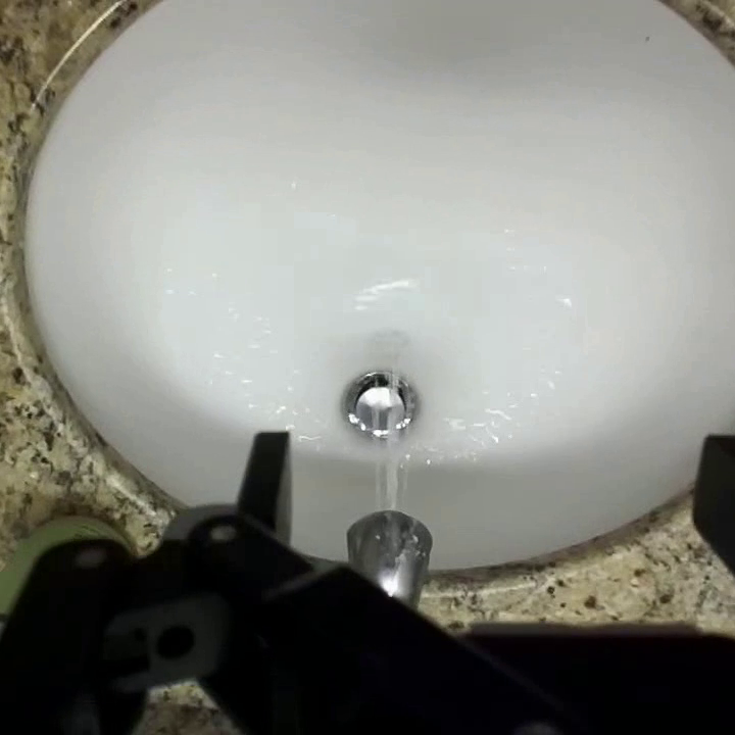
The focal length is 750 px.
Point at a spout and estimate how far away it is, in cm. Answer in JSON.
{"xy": [388, 539], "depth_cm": 35.8}
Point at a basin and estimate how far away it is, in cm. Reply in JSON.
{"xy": [456, 192], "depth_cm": 38.5}
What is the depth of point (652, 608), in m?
0.441
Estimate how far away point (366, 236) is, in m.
0.393
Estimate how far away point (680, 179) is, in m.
0.370
